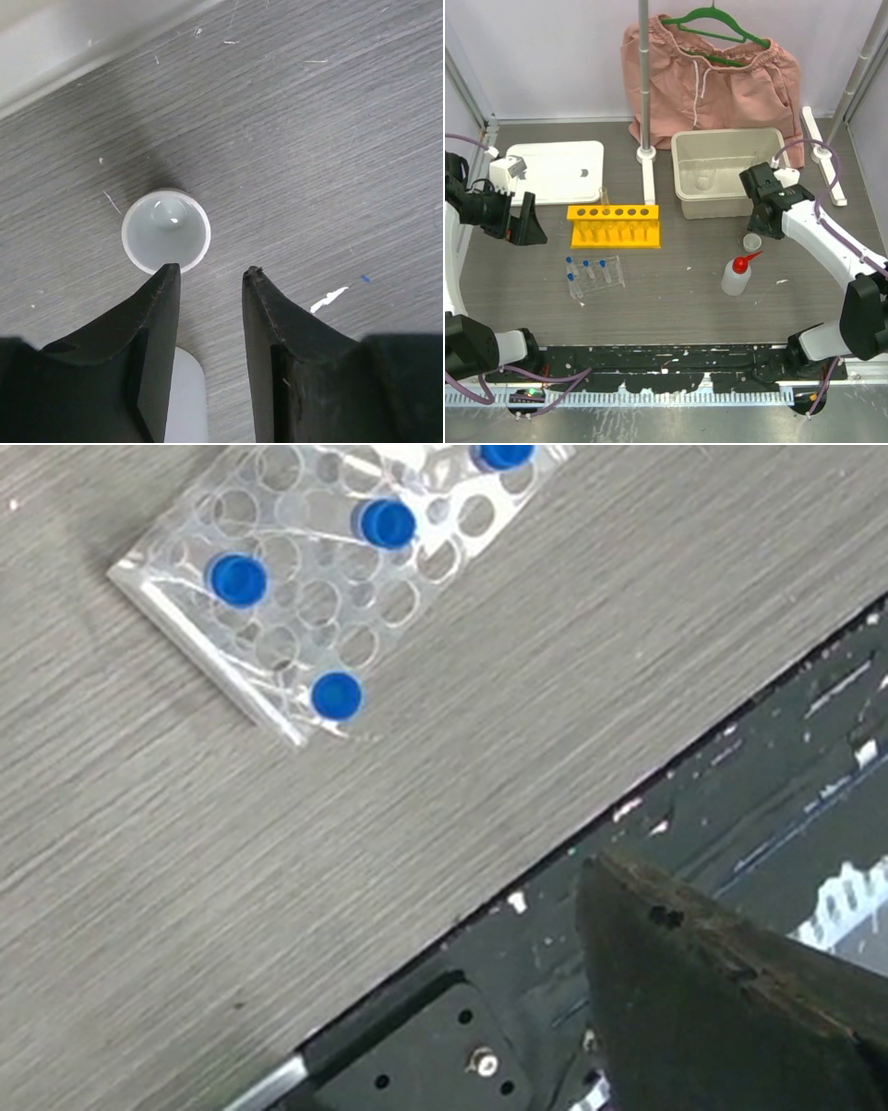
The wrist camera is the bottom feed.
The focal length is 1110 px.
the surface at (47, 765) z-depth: 0.338 m
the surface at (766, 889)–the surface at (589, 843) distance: 0.096 m
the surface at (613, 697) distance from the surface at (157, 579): 0.192 m
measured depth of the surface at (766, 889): 0.502 m
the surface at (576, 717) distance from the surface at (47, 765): 0.201 m
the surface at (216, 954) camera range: 0.385 m
